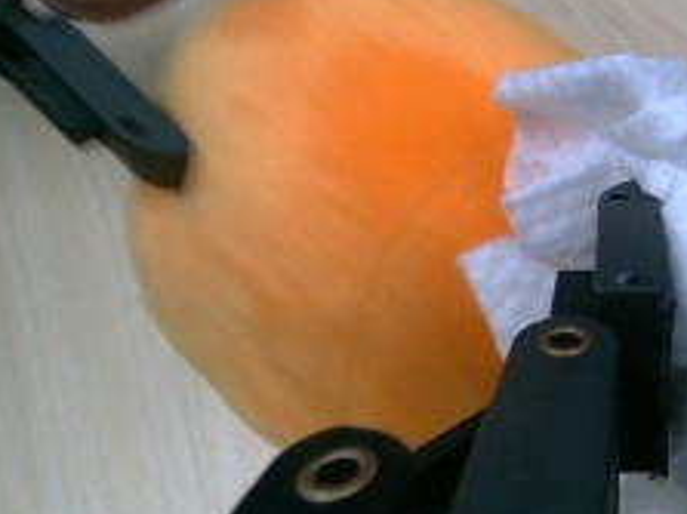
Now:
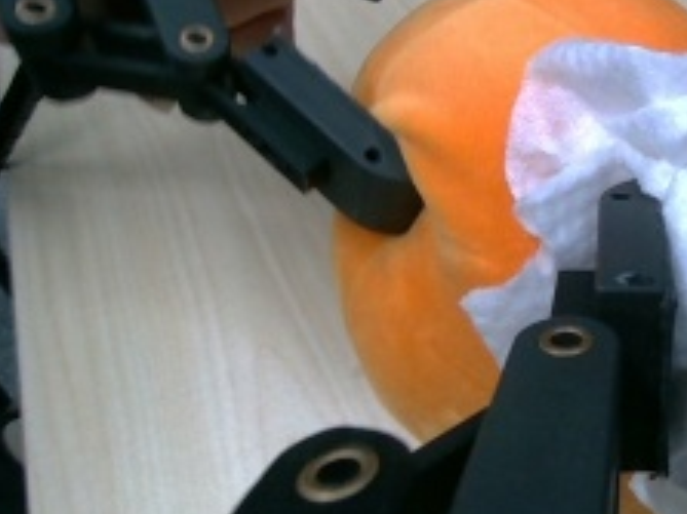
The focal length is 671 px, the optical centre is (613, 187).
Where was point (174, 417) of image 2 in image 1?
[73, 310]
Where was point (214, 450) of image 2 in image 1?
[114, 337]
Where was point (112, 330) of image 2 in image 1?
[8, 238]
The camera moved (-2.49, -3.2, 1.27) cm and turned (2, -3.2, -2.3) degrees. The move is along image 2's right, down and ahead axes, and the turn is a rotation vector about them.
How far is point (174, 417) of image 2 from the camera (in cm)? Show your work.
Same point in image 1: (73, 310)
Lens distortion: small
Corrected for the turn = (73, 310) rotated by (-2, 3.2, 2.3) degrees = (124, 308)
Disparity in y = 308 − 417 = -109 px
Pixels from centre = 308 − 187 = 121 px
Depth = (focal length × move down − pixels from centre × move ahead) ÷ disparity = (671 × (-3.2) − 121 × 1.27) ÷ (-109) = (-2147.2 − 153.67) ÷ (-109) = -2300.87 ÷ (-109) = 21.1 cm
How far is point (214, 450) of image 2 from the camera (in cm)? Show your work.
Same point in image 1: (114, 337)
Lens distortion: small
Corrected for the turn = (114, 337) rotated by (-2, 3.2, 2.3) degrees = (161, 337)
Disparity in y = 337 − 450 = -113 px
Pixels from centre = 337 − 187 = 150 px
Depth = (focal length × move down − pixels from centre × move ahead) ÷ disparity = (671 × (-3.2) − 150 × 1.27) ÷ (-113) = (-2147.2 − 190.5) ÷ (-113) = -2337.7 ÷ (-113) = 20.7 cm
